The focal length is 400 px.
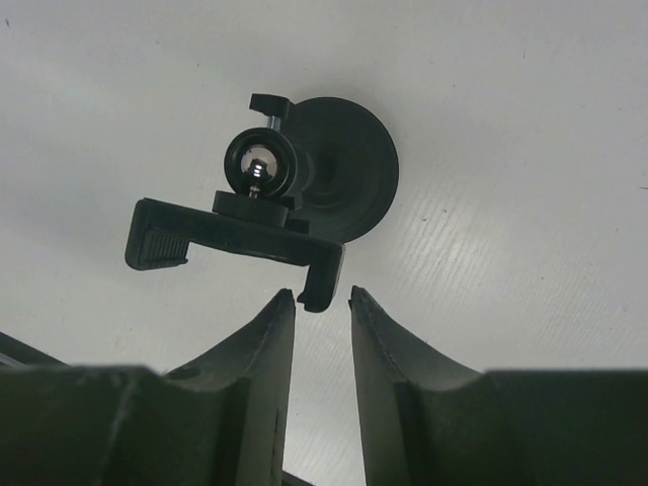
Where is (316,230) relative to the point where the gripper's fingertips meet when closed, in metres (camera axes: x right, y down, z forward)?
(-0.005, -0.032, 0.159)

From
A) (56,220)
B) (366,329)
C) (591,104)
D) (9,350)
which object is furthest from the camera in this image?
(9,350)

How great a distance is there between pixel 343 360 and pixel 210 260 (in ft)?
0.466

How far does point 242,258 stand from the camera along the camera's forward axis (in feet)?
1.088

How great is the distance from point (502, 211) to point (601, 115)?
9.3 cm

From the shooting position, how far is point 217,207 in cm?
13.8

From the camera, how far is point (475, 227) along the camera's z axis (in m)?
0.303

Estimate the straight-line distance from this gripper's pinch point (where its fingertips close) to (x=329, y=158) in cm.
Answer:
16.9

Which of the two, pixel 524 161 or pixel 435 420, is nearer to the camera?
pixel 435 420

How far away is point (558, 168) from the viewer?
28.8 cm

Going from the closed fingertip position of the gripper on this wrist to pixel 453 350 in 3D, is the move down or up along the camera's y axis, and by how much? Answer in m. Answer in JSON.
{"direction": "down", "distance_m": 0.065}

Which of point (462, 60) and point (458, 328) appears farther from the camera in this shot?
point (458, 328)

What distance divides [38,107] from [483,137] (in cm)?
36.7

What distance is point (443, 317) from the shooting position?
0.317 metres

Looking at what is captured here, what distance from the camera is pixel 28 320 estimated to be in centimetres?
37.1

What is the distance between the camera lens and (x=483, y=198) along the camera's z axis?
29.9cm

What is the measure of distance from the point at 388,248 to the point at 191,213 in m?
0.205

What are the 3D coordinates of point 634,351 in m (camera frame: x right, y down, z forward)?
(0.239, 0.080, 0.302)

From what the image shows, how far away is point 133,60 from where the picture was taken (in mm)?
317

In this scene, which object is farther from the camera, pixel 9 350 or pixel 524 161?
pixel 9 350

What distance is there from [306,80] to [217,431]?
0.962ft

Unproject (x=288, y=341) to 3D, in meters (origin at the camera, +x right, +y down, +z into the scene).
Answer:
(-0.011, 0.028, 0.120)

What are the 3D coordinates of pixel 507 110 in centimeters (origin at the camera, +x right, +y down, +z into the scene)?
(13.3, -10.0, 28.6)

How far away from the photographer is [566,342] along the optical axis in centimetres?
30.8

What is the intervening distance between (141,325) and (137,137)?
165 mm

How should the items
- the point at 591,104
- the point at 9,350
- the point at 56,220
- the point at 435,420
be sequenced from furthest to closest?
the point at 9,350 > the point at 56,220 > the point at 591,104 > the point at 435,420

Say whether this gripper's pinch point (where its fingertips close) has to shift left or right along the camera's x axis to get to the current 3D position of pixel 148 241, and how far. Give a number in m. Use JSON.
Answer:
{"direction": "left", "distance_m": 0.059}
